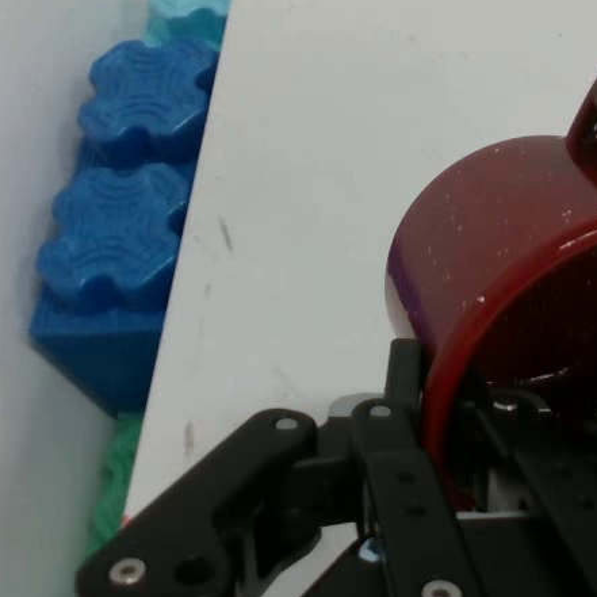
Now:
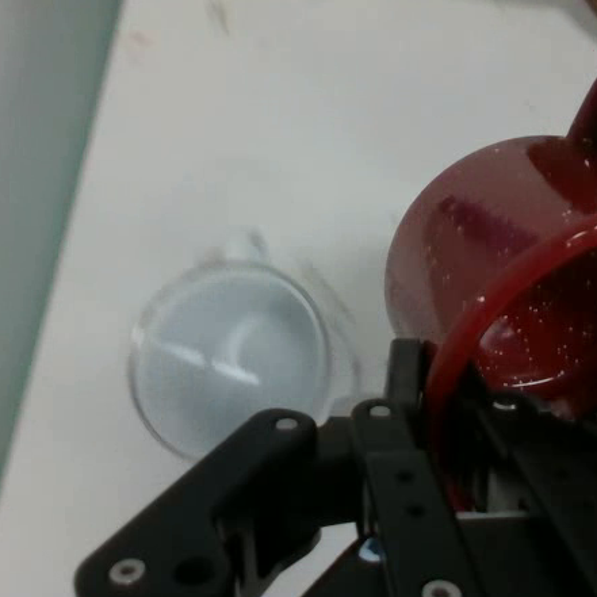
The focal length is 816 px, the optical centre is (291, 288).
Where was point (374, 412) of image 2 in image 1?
on the gripper
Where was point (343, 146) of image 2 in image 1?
out of view
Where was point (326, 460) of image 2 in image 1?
moved
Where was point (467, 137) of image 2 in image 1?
out of view
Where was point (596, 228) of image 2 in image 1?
moved
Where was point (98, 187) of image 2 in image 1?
out of view
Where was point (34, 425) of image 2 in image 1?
out of view
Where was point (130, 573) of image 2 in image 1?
on the gripper
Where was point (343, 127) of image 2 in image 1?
out of view
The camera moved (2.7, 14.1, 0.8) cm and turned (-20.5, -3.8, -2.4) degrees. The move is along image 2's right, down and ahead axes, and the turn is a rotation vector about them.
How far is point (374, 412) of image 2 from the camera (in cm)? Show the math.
Match in image 1: it moves with the camera, so can't triangulate
Depth by eye ≈ 15.2 cm
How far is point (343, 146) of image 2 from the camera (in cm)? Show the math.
Match in image 1: out of view, so can't triangulate
Depth by eye ≈ 42.0 cm
